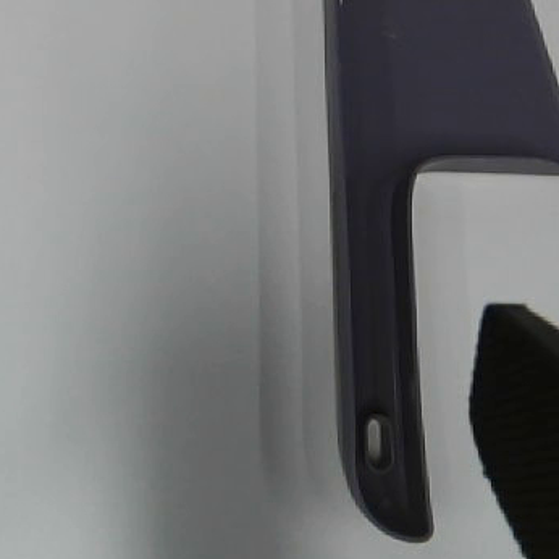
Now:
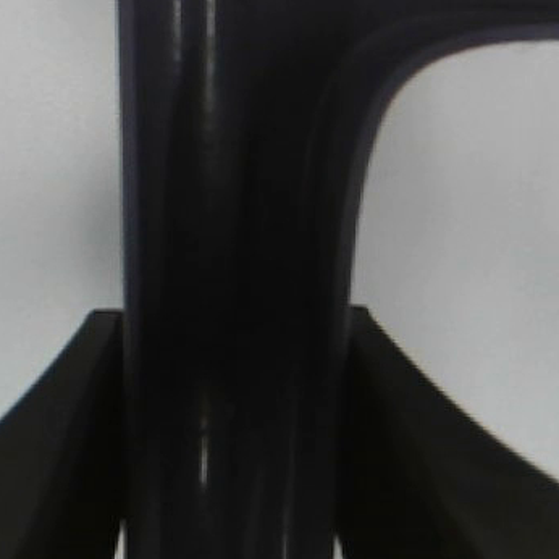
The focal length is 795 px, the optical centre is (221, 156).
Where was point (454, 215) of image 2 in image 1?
[449, 226]
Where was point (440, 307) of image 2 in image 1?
[449, 277]
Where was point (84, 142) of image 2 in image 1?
[251, 186]
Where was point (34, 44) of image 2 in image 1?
[225, 137]
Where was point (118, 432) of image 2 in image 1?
on the gripper
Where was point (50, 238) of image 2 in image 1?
[234, 237]
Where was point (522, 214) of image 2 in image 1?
[484, 226]
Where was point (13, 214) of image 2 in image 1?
[214, 223]
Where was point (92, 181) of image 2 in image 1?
[255, 206]
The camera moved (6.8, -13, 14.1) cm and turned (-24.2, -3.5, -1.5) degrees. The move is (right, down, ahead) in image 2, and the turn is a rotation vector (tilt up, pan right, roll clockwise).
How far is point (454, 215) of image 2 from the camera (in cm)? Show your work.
Match in image 1: (449, 226)
Lens distortion: small
With the camera's turn undone = (449, 226) rotated by (24.2, 3.5, 1.5) degrees = (520, -115)
Disparity in y = -115 - 215 = -330 px
Pixels from centre = -115 - 156 = -271 px
Depth = (focal length · move down - pixels from centre · move ahead) / disparity = (795 · (-13) - (-271) · 14.1) / (-330) = (-10335 - (-3821.1)) / (-330) = -6513.9 / (-330) = 19.7 cm
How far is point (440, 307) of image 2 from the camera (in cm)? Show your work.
Match in image 1: (449, 277)
Lens distortion: small
With the camera's turn undone = (449, 277) rotated by (24.2, 3.5, 1.5) degrees = (511, -59)
Disparity in y = -59 - 307 = -366 px
Pixels from centre = -59 - 156 = -215 px
Depth = (focal length · move down - pixels from centre · move ahead) / disparity = (795 · (-13) - (-215) · 14.1) / (-366) = (-10335 - (-3031.5)) / (-366) = -7303.5 / (-366) = 20.0 cm
